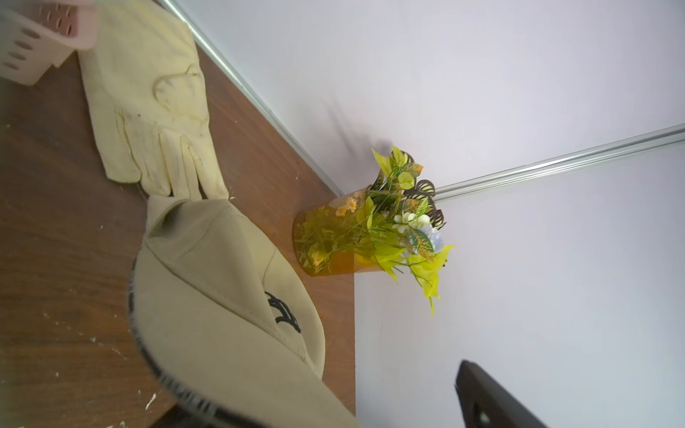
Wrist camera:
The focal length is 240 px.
Is the cream glove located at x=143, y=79 closer to the camera or farther from it than the pink perforated basket located at x=67, y=21?
=> farther
Straight-line distance from the fingertips of the gripper to the brim: greater than 0.085 m? True or false?
=> false
Is the cream glove located left or right of the gripper in the camera view?
=> left
In the picture, would the brim be moved right or left to get to the pink perforated basket located at x=67, y=21?
=> left
To put the brim at the pink perforated basket located at x=67, y=21, which way in the frame must it move? Answer with up or down.
=> up
Assuming the brim stays put, should the cream glove be carried down or up in the picture to reach it?
=> down
